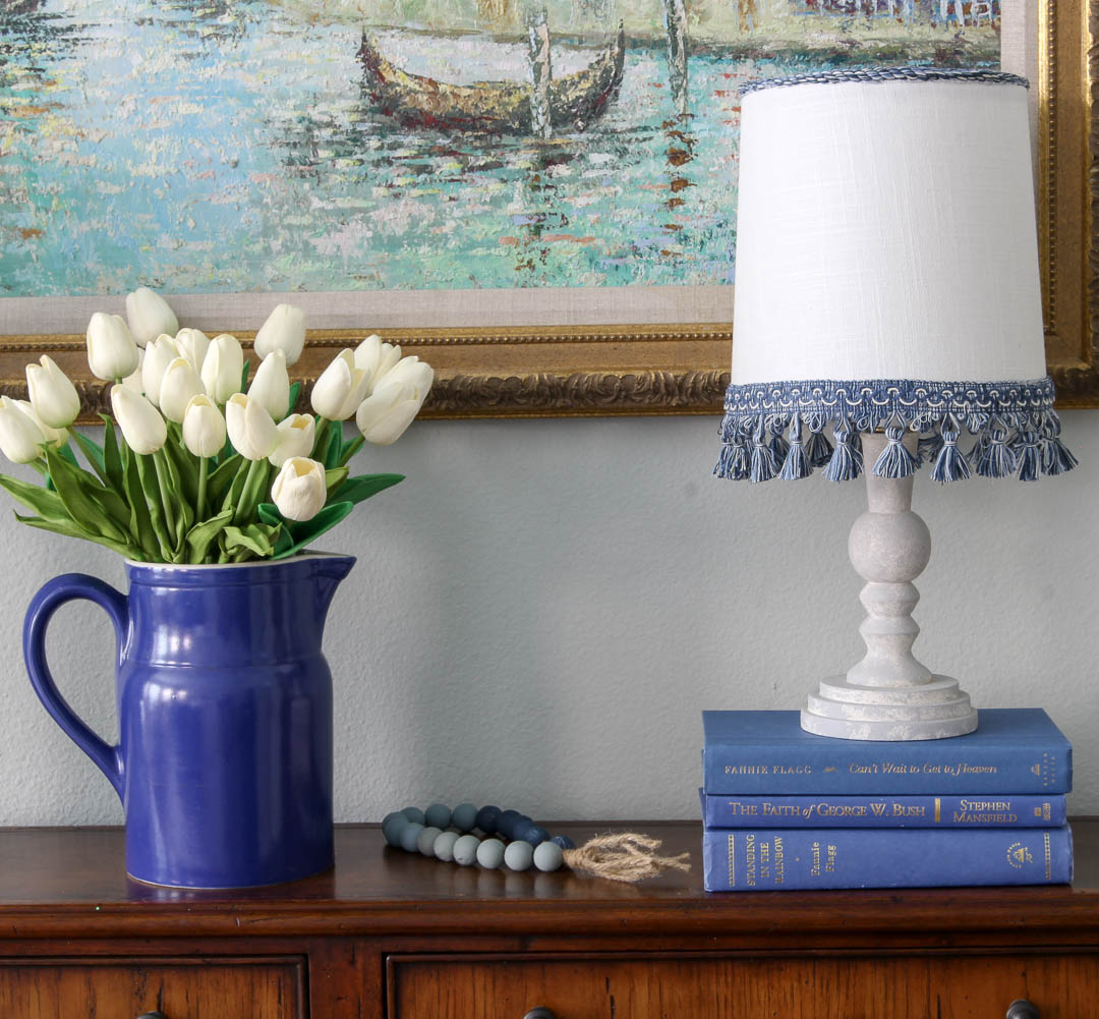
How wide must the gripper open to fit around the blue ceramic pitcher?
Just about 0.210 metres.
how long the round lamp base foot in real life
Best guess, 0.115 metres.
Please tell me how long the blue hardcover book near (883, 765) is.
Around 0.238 metres long.
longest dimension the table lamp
0.418 metres end to end.
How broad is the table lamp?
Roughly 0.190 metres.
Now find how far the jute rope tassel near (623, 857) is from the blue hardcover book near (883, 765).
Straight line: 0.189 metres.
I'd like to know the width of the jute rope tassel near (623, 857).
The jute rope tassel near (623, 857): about 0.033 metres.
